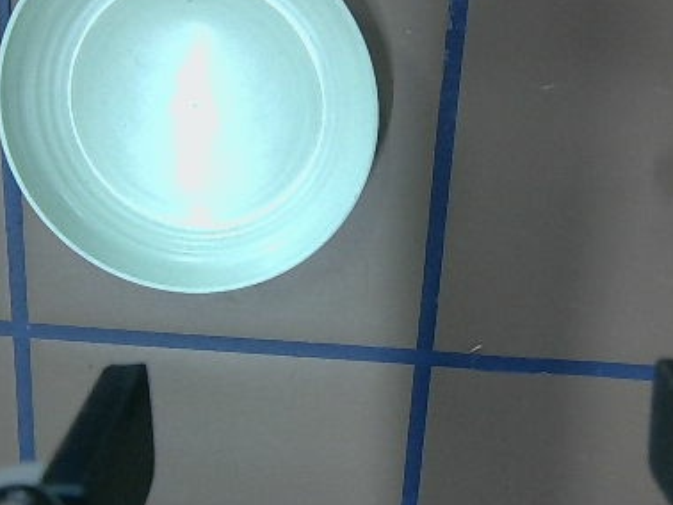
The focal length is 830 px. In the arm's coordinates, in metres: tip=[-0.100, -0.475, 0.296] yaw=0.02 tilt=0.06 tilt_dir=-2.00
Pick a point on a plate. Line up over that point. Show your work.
Plate: at (186, 89)
Going straight down, the gripper lands at: (387, 107)
Gap right in the picture ≈ -0.108 m
Gap up in the picture ≈ 0.011 m
Picture right, in the arm's axes = (cos(yaw), sin(yaw)) = (cos(0.02), sin(0.02)) = (1.000, 0.020)
Picture up, in the arm's axes = (-sin(yaw), cos(yaw)) = (-0.020, 1.000)
Move = gap right * picture right + gap up * picture up = -0.108 * (1.000, 0.020) + 0.011 * (-0.020, 1.000) = (-0.108, 0.009) m
Goal = tip + move = (-0.100, -0.475) + (-0.108, 0.009) = (-0.208, -0.466) m
Distance to move = sqrt((-0.108)^2 + 0.009^2) = 0.108 m
Lined up already (within 0.02 m)? 0.108 >= 0.02, so no
